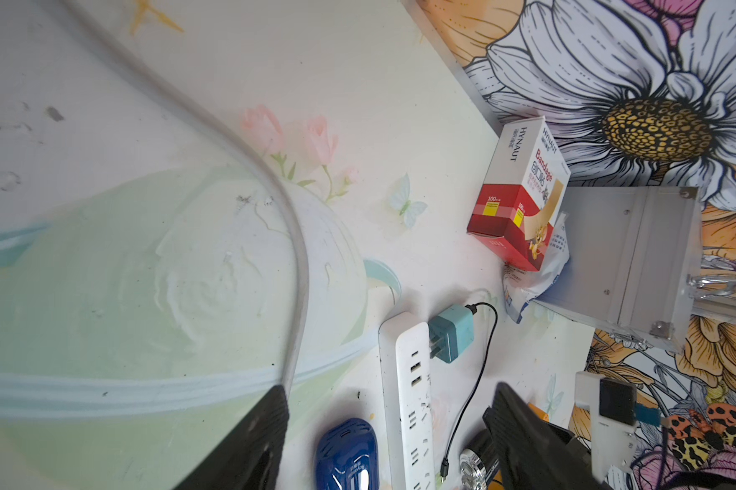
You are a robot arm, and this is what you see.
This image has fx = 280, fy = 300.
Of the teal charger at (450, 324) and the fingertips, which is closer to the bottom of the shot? The fingertips.
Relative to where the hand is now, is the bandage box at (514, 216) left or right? Right.
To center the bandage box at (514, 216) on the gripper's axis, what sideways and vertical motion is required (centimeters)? Right: 12.5 cm and down: 2.0 cm.
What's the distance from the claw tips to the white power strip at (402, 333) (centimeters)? Approximately 14.8 cm.
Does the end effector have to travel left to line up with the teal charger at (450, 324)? No.
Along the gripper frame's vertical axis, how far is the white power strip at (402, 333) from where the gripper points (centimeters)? Down: 8.6 cm.
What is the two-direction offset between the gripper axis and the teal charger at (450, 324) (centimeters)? Right: 5.8 cm and down: 11.0 cm.
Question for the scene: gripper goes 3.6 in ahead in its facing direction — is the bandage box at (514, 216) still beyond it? Yes.
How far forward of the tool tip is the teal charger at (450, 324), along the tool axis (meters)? Approximately 0.156 m.
